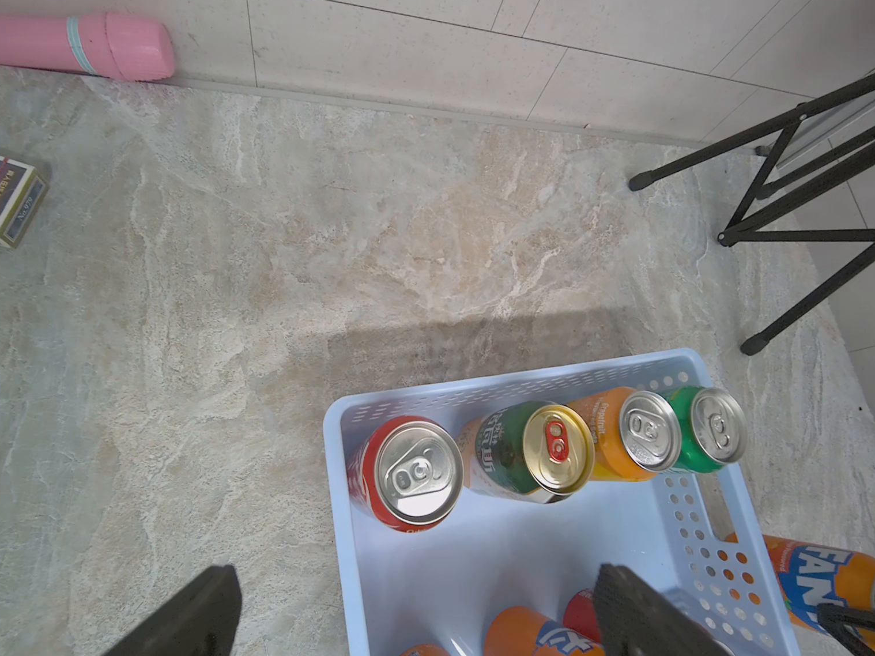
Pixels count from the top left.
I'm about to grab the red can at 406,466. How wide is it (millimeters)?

That'd be about 60 millimeters.

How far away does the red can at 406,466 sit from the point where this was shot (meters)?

I'd estimate 0.217 meters.

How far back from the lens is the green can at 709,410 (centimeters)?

29.1 centimeters or so.

